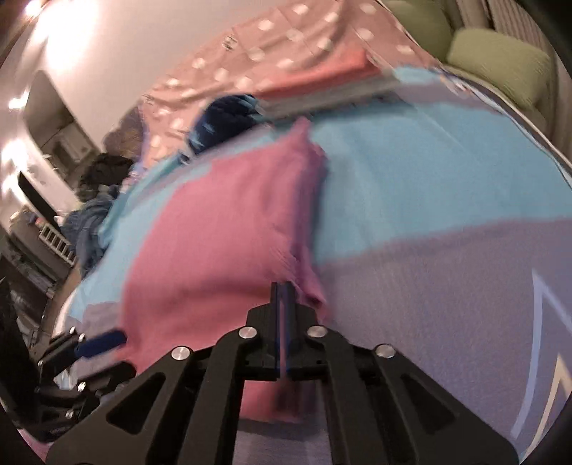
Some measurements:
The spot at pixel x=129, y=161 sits 1.037 meters from the camera.
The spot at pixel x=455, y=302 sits 0.093 meters from the camera.
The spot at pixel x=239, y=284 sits 0.136 meters from the camera.
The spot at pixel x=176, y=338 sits 0.141 meters from the camera.
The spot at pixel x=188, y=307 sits 0.150 meters from the camera.
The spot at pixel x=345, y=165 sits 0.206 meters from the camera.
